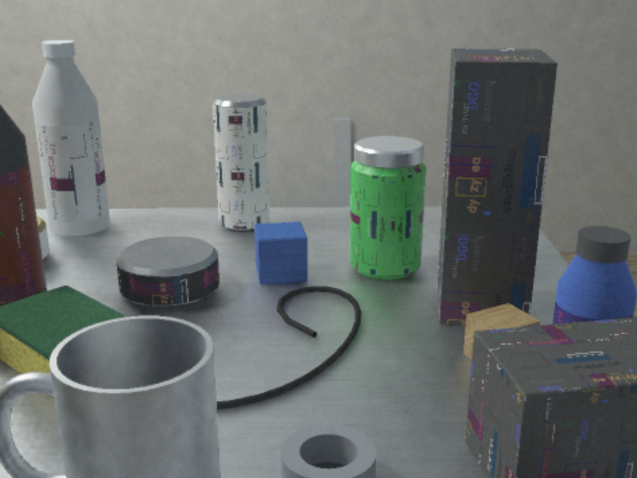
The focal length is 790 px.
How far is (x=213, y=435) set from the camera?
37.8 centimetres

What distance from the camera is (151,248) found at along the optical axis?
677 millimetres

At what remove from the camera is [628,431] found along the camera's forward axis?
0.401 metres

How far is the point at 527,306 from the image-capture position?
0.604m

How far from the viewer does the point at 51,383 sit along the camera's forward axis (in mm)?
373

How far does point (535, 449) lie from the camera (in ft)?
1.293

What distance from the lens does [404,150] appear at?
0.665 metres

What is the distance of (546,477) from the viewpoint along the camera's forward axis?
40.2 centimetres
